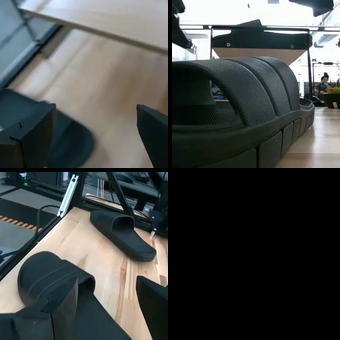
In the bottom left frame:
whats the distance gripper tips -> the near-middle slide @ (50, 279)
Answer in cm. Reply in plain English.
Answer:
Measured from the fingertips, the near-middle slide @ (50, 279) is 14.4 cm away.
